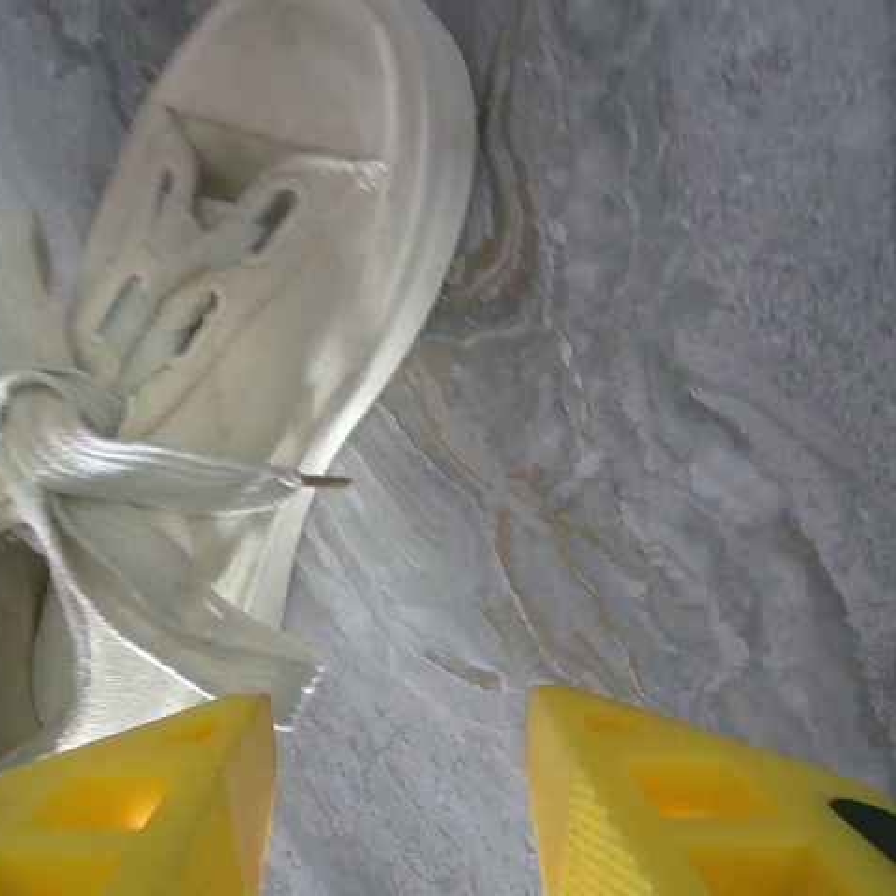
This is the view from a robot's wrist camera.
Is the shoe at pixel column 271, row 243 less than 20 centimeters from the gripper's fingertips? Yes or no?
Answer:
yes
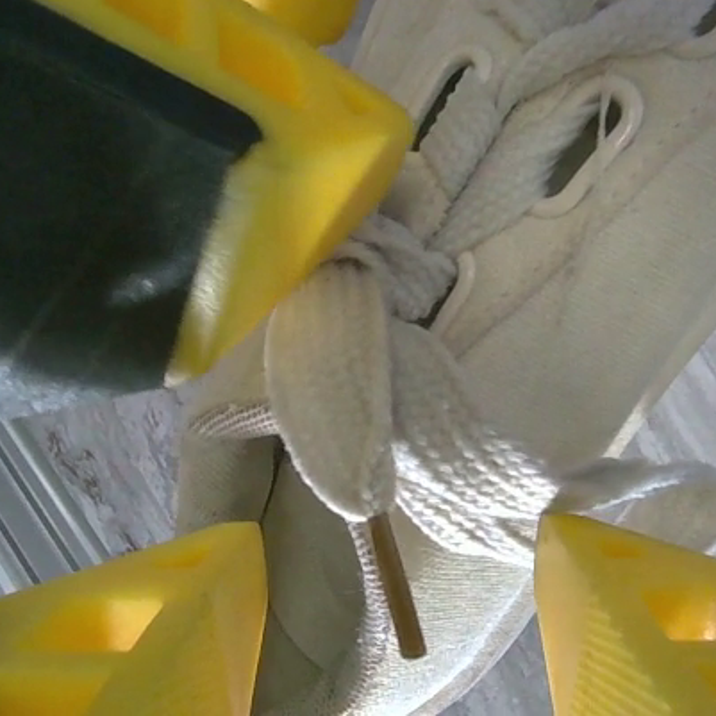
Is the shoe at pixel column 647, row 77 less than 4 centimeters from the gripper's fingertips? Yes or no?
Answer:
no
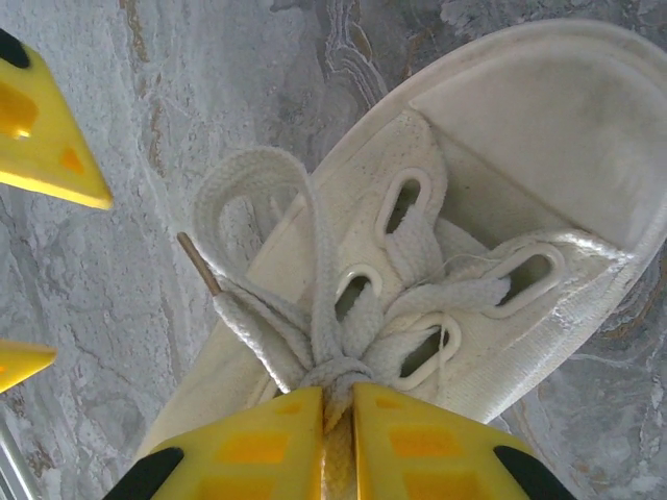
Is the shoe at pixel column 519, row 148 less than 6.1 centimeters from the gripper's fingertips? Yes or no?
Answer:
no
